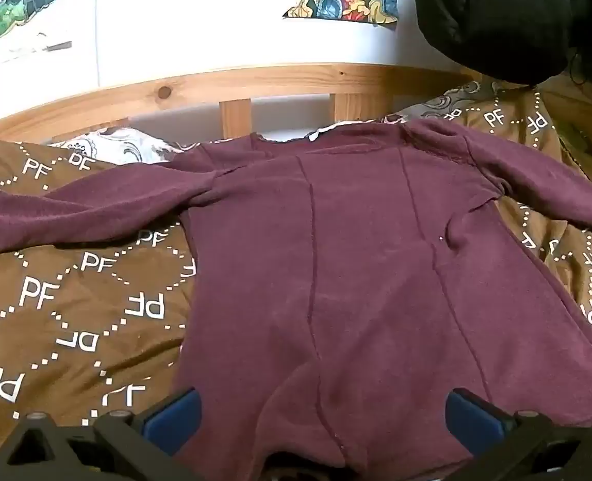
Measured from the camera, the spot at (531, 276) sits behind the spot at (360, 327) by 5.4cm.
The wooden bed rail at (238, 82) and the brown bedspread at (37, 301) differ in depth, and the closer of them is the brown bedspread.
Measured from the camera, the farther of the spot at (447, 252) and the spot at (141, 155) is the spot at (141, 155).
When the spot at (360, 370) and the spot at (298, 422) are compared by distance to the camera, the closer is the spot at (298, 422).
